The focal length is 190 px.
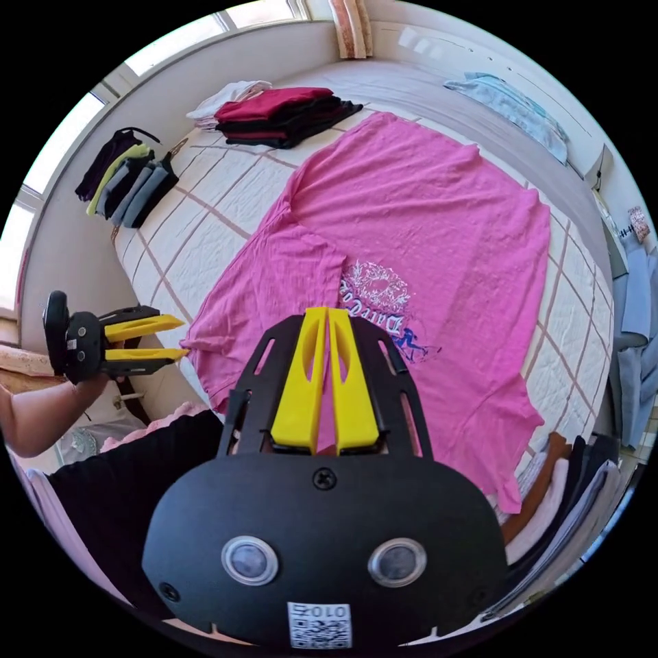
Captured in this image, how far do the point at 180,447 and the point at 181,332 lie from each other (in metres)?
0.303

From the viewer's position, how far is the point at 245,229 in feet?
1.144

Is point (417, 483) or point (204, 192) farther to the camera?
point (204, 192)

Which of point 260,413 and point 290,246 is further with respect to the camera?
point 290,246

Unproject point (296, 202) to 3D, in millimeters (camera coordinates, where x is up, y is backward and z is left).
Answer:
(273, -338, 70)

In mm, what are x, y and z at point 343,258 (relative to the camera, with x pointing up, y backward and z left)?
(130, -312, -22)

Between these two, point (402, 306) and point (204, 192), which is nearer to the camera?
point (402, 306)

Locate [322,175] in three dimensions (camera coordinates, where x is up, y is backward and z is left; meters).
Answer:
(0.351, -0.336, 0.018)

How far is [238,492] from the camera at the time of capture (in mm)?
40

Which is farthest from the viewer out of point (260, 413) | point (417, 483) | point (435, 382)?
point (435, 382)

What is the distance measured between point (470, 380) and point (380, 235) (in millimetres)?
293

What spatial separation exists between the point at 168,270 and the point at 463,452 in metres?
0.754

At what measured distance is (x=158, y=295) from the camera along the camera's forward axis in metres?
0.371

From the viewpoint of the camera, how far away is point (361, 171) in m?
0.327

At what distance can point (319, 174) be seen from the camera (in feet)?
1.104

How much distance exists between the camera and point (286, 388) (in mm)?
75

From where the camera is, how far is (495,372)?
10.15 inches

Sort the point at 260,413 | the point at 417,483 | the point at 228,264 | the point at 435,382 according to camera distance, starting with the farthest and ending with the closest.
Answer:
the point at 228,264, the point at 435,382, the point at 260,413, the point at 417,483

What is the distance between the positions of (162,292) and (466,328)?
0.663 m

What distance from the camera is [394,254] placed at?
0.305 metres

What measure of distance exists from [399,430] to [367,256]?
11.88 inches

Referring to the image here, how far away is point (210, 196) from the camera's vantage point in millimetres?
384

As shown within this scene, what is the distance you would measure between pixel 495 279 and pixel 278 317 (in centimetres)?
40.6
